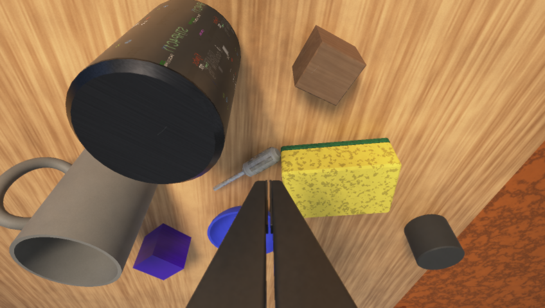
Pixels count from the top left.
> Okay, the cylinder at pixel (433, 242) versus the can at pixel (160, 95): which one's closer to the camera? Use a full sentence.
Between the cylinder at pixel (433, 242) and the can at pixel (160, 95), the lens is nearest to the can.
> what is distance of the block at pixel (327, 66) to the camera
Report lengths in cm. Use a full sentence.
From the lens, the block at pixel (327, 66) is about 19.3cm away.
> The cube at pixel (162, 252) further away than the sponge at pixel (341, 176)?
yes
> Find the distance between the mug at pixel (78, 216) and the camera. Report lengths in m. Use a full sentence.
From the viewpoint of this photo, the mug at pixel (78, 216) is 0.211m away.
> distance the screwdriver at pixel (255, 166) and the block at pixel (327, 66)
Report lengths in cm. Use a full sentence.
Measured point to point, the screwdriver at pixel (255, 166) and the block at pixel (327, 66) are 12.4cm apart.
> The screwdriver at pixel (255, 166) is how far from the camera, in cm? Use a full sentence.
From where the picture was taken, the screwdriver at pixel (255, 166) is about 28.0cm away.
